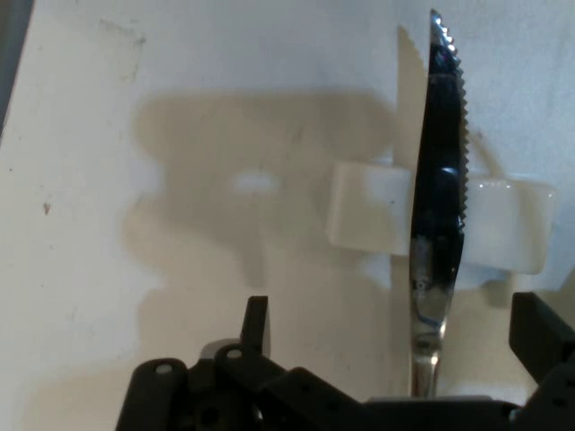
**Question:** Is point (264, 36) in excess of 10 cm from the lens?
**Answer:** Yes

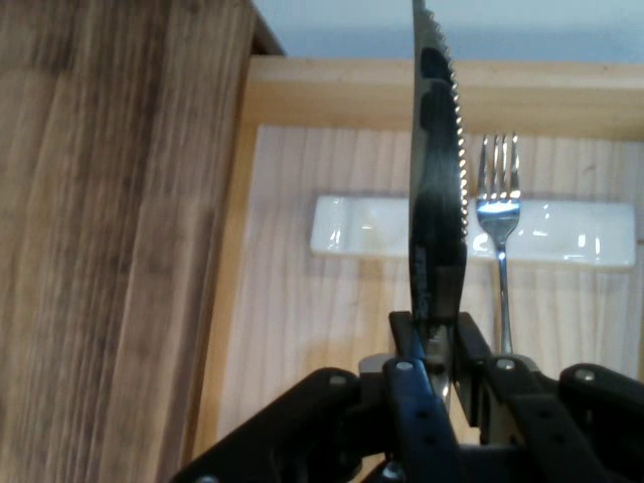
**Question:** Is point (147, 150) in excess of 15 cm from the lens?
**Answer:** Yes

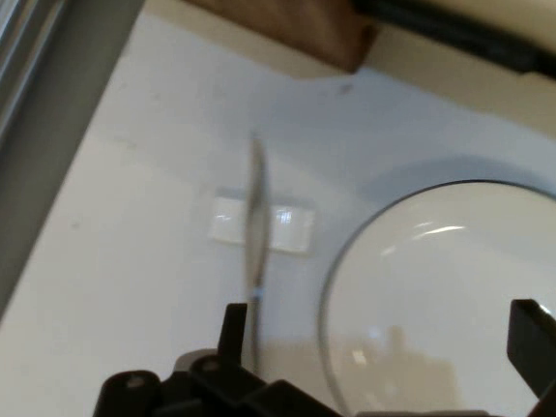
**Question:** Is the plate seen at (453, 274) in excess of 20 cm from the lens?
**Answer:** Yes

